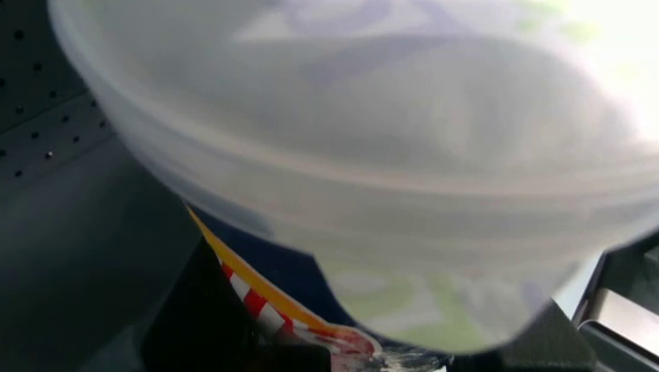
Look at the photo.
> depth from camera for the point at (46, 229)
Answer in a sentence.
The distance from the camera to the point at (46, 229) comes out to 28.7 centimeters.
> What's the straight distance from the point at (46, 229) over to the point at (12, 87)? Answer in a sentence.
As the crow flies, the point at (46, 229) to the point at (12, 87) is 10.7 centimeters.
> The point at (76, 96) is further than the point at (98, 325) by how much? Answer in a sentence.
The distance from the camera to the point at (76, 96) exceeds that to the point at (98, 325) by 4.5 centimeters.
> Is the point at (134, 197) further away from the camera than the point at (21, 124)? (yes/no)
Yes
